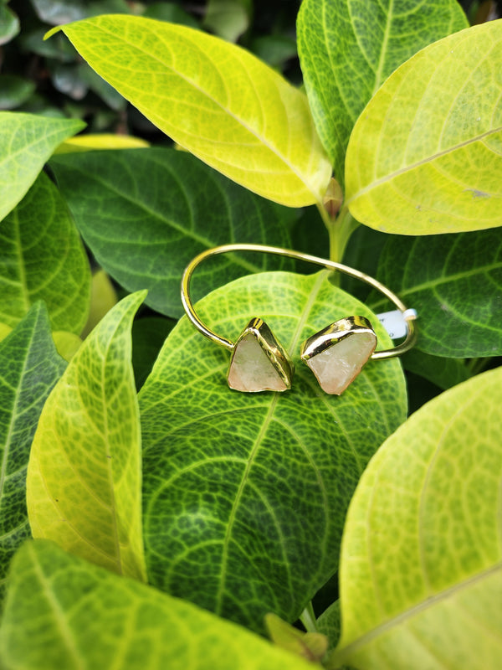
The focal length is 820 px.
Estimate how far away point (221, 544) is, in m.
0.17
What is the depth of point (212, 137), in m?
0.24
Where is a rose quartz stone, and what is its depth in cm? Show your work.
Position in the image: (342, 362)
Opposite edges: (319, 382), (372, 334)
Apparent size = sqrt((372 - 319)^2 + (382 - 334)^2) = 72 px
True size ≈ 1.9 cm
Distance from the camera = focal length * true size / apparent size = 820 * 1.9 / 72 = 21.6 cm
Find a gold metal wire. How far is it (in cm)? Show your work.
Position in the image: (299, 257)
Opposite edges: (183, 274), (412, 311)
Apparent size = sqrt((412 - 183)^2 + (311 - 274)^2) = 232 px
True size ≈ 7.3 cm
Distance from the camera = focal length * true size / apparent size = 820 * 7.3 / 232 = 25.8 cm
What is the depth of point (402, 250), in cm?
26.7
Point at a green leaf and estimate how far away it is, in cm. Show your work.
Position in the image: (257, 456)
Opposite edges: (222, 614), (297, 275)
Apparent size = sqrt((297 - 222)^2 + (614 - 275)^2) = 347 px
True size ≈ 8.2 cm
Distance from the camera = focal length * true size / apparent size = 820 * 8.2 / 347 = 19.4 cm
